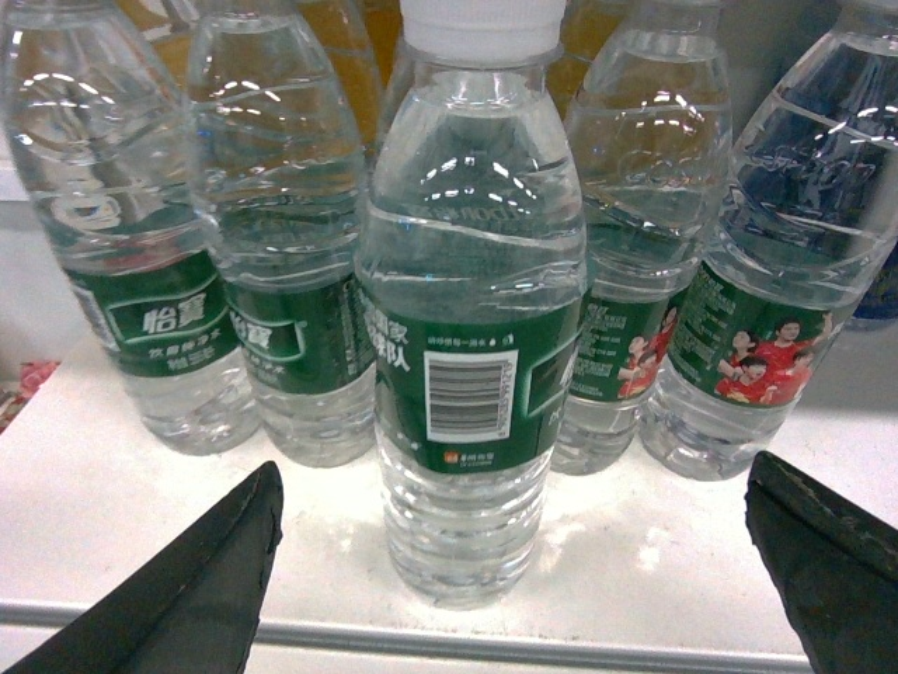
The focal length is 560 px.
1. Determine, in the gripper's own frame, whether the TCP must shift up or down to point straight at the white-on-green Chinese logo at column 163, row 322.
Down
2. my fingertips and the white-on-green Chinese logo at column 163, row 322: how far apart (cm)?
18.5 cm
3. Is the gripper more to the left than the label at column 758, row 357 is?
Yes
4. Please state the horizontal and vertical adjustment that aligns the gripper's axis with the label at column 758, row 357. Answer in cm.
Right: 10.9 cm / down: 4.4 cm
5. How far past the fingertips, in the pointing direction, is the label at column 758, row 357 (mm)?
117 mm
